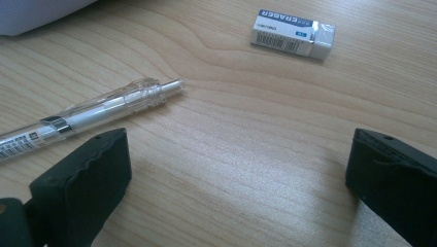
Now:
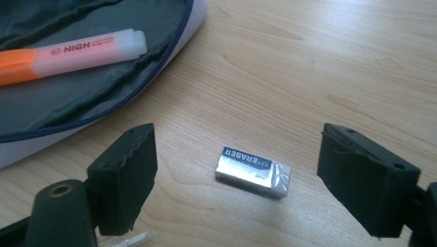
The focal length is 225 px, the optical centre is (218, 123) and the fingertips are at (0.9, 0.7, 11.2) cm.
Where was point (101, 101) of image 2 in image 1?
out of view
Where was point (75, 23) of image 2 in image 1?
out of view
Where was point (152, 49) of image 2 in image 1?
out of view
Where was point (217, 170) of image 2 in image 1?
[254, 28]
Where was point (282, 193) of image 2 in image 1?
[326, 48]
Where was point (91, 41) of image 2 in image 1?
out of view
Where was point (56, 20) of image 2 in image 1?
out of view
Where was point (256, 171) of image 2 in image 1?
[296, 28]
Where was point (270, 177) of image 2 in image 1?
[312, 34]
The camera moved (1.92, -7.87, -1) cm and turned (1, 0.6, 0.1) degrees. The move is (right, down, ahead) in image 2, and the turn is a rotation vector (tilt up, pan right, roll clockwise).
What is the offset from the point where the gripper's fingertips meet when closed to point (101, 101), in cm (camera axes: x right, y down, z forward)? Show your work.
Same point in image 1: out of view, so can't triangulate
Depth by eye ~ 15.8 cm
Right of the camera = (x - centre x) * depth / focal length = (101 - 218) * 15.8 / 225 = -8.2 cm
Down from the camera = (y - centre y) * depth / focal length = (101 - 123) * 15.8 / 225 = -1.5 cm
From the fingertips = (right, down, depth) - fingertips = (-8.2, -1.5, 15.8) - (0.9, 0.7, 11.2) = (-9.1, -2.2, 4.6) cm
Would the fingertips close on that exact spot? no
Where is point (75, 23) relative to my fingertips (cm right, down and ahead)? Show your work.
Same point in image 1: out of view, so can't triangulate
Depth by eye ~ 20.2 cm
Right of the camera = (x - centre x) * depth / focal length = (75 - 218) * 20.2 / 225 = -12.8 cm
Down from the camera = (y - centre y) * depth / focal length = (23 - 123) * 20.2 / 225 = -9.0 cm
From the fingertips = (right, down, depth) - fingertips = (-12.8, -9.0, 20.2) - (0.9, 0.7, 11.2) = (-13.7, -9.7, 9.0) cm
Would the fingertips close on that exact spot? no
